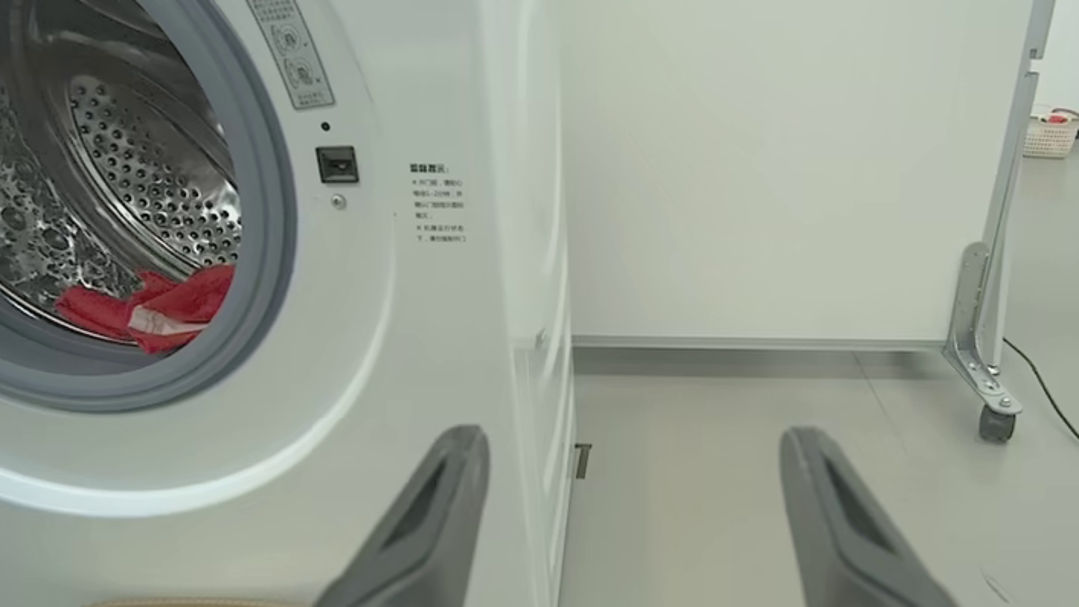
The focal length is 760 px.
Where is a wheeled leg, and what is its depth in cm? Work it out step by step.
Pixel: (966, 307)
Opposite edges: (960, 274), (995, 441)
Size in the image = √((995 − 960)² + (441 − 274)²) = 171 px
Real size ≈ 24.2 cm
Distance from the camera = focal length × real size ÷ size in the image = 760 × 24.2 ÷ 171 = 107.6 cm
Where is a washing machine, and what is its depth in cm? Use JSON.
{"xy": [113, 66], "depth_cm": 72.2}
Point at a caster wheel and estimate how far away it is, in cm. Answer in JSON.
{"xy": [994, 424], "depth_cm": 99.2}
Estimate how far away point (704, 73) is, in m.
0.933
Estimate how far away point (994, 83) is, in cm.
92.5
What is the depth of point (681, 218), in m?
1.028
